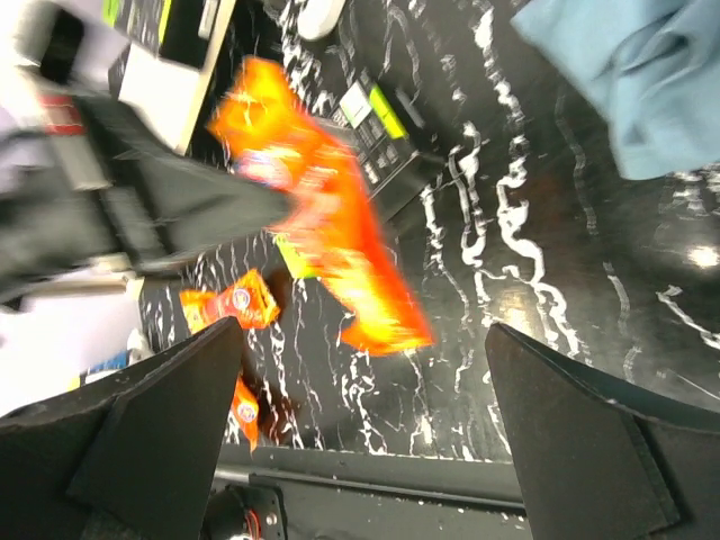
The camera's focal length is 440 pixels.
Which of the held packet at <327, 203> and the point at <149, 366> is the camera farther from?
The held packet at <327, 203>
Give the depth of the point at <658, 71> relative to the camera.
25.8 cm
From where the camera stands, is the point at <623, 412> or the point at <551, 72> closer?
The point at <623, 412>
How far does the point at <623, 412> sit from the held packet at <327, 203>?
18.0 cm
